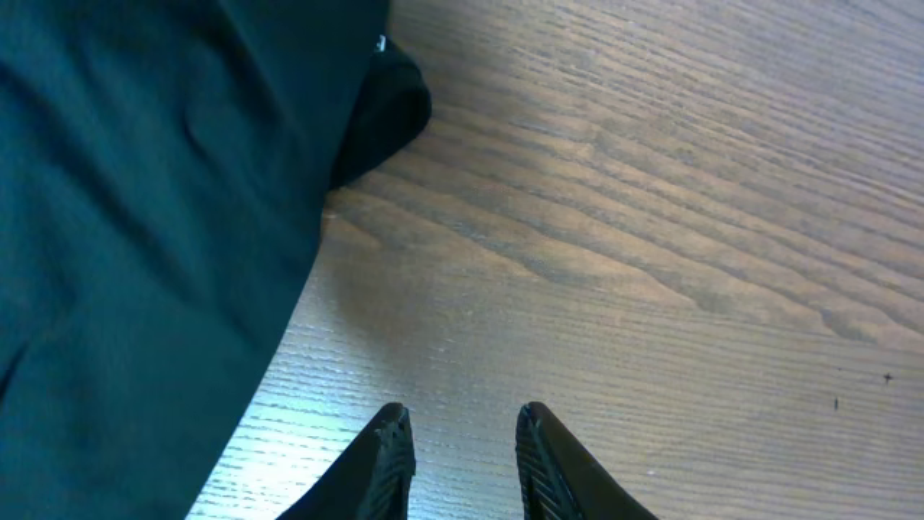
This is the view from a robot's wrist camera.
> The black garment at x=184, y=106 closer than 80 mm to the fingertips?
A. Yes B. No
B
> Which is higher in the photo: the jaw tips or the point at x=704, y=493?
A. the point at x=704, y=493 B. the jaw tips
B
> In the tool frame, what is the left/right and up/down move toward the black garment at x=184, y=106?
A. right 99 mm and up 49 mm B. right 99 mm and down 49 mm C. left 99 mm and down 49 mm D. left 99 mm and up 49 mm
D
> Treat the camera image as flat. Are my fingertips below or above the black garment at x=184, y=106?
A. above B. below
B
